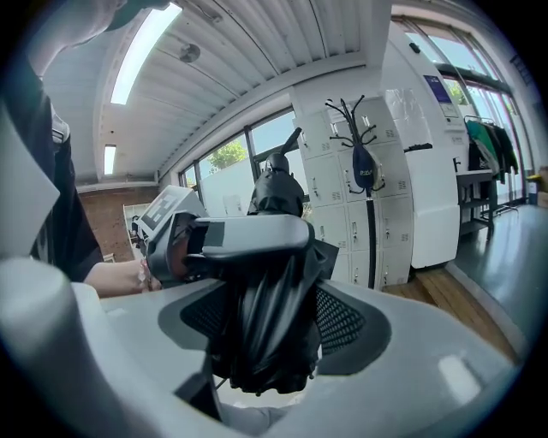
I'd like the distance from the camera to pixel column 215, row 157. (in meters) Leave out the unit.
Answer:
2.52
In this photo, does pixel column 176, row 128 lie less than 1.4 m from the point the shot was taken from? Reply YES or NO.
Answer:
NO
If you stretched a string from pixel column 226, row 153 straight to pixel column 215, row 157, how long would it be, in meters? Leave out the unit.
Answer:
0.34
Quick one: pixel column 298, row 99 nearer the lens than pixel column 226, row 153? Reply YES or NO.
Answer:
YES
What's the spatial distance between pixel column 241, row 186 and pixel column 324, row 193, in meters? Leave out the unit.
Answer:
1.63
